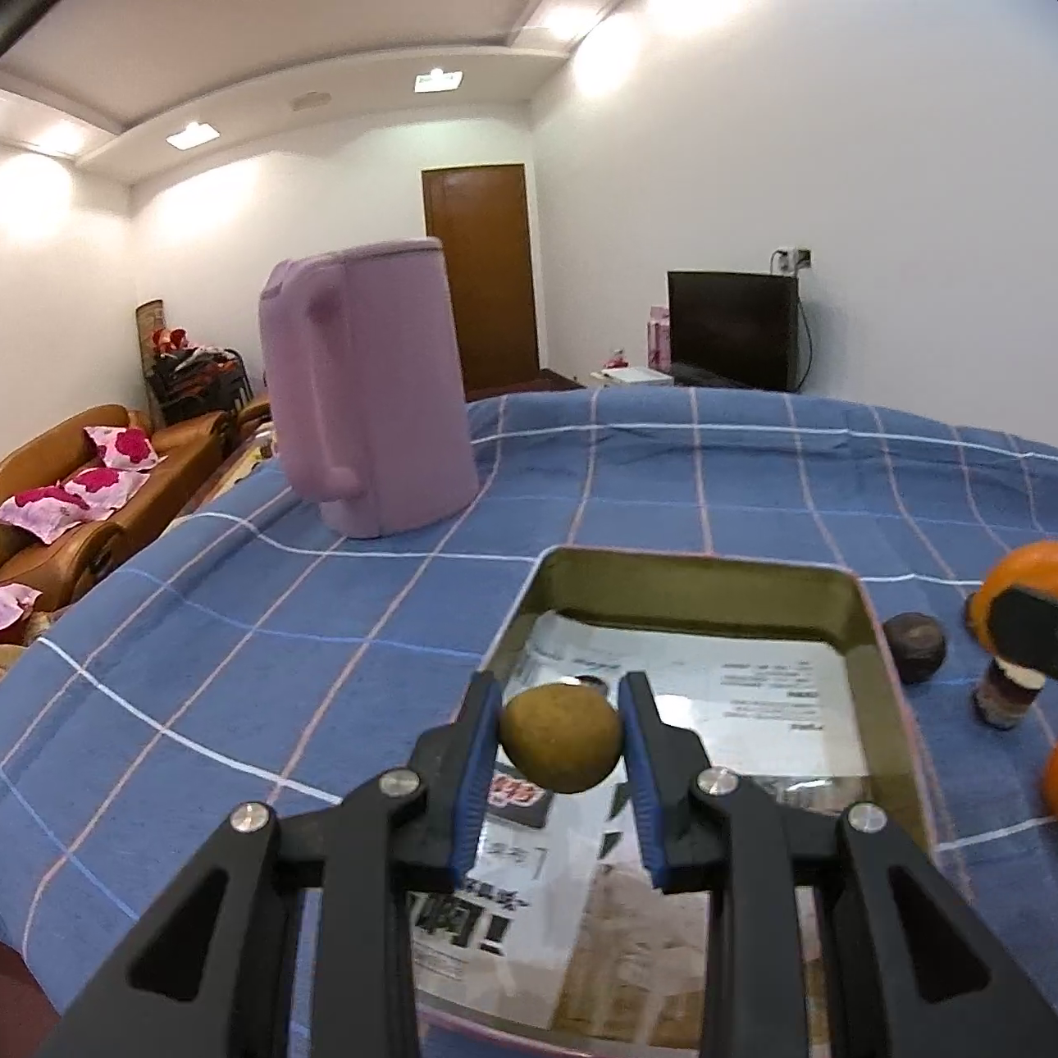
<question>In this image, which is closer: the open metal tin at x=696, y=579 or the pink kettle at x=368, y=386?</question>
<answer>the open metal tin</answer>
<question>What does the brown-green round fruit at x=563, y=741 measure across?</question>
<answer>2.6 centimetres</answer>
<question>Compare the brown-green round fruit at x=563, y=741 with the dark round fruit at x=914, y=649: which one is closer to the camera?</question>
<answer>the brown-green round fruit</answer>
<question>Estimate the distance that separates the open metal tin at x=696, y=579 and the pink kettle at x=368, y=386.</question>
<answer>24.6 centimetres</answer>
